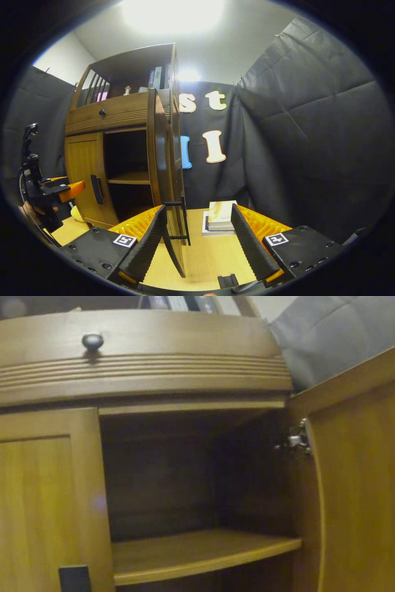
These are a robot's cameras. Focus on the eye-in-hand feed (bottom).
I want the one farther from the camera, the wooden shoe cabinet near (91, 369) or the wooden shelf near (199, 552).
the wooden shelf

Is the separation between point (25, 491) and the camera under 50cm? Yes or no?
yes

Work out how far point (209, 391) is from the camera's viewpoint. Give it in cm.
around 36.1cm

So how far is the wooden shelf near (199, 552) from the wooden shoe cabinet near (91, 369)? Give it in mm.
around 308mm

